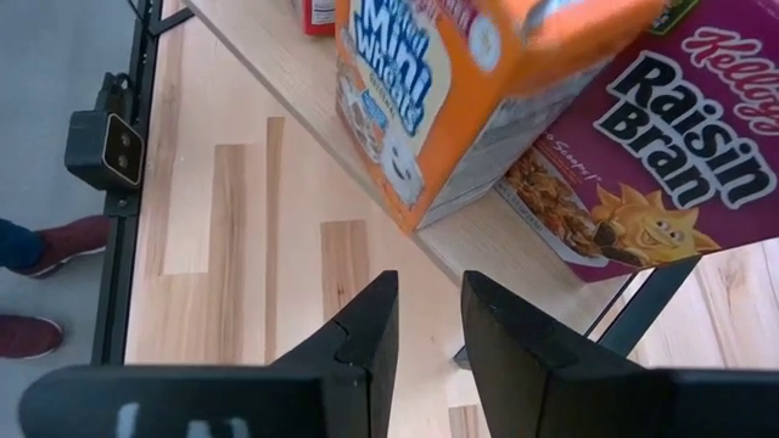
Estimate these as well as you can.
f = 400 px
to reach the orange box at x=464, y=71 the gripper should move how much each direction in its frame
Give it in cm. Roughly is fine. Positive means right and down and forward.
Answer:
+1, -6, +0
